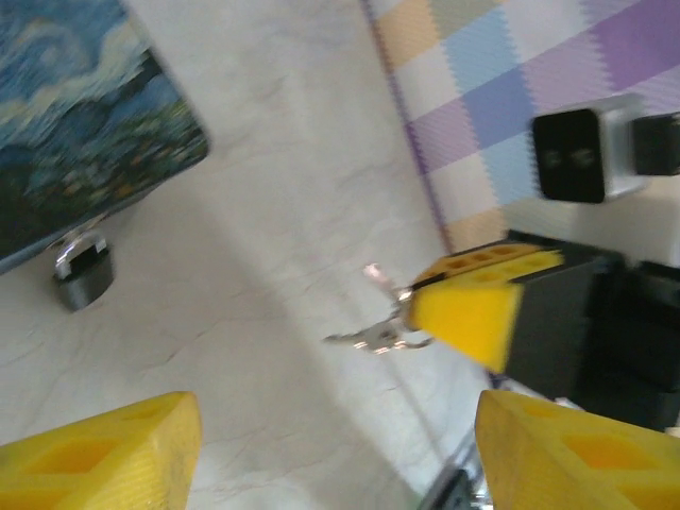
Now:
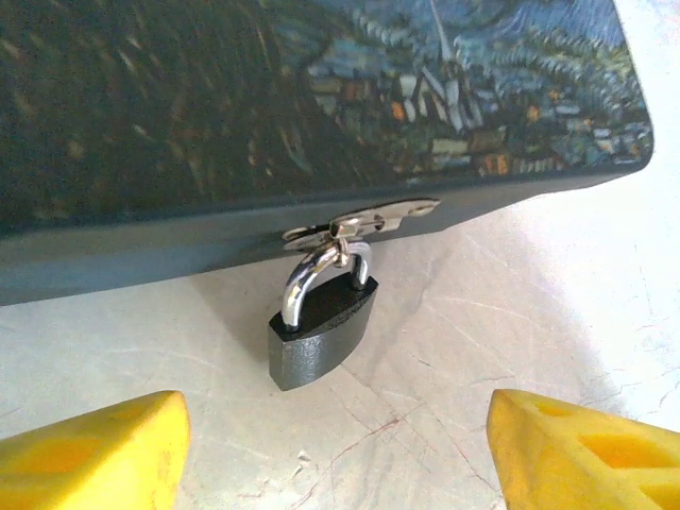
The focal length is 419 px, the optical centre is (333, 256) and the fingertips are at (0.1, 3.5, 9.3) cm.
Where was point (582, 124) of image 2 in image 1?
[164, 152]
